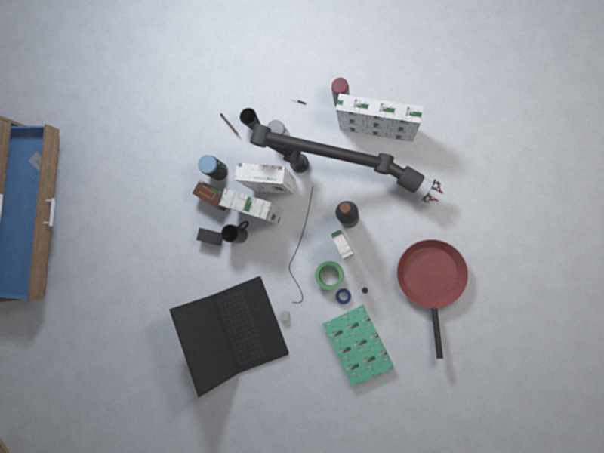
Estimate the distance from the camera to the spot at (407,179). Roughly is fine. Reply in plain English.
I'd estimate 4 ft.
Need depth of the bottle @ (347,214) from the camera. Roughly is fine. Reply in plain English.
Close to 4 ft.
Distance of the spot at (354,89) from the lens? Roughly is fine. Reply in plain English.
Roughly 5 ft from the viewpoint.
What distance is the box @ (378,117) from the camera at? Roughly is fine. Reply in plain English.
The camera is 4 ft from the box @ (378,117).
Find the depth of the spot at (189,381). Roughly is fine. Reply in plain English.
I'd estimate 5 ft.
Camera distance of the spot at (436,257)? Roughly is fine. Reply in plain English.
Roughly 4 ft from the viewpoint.
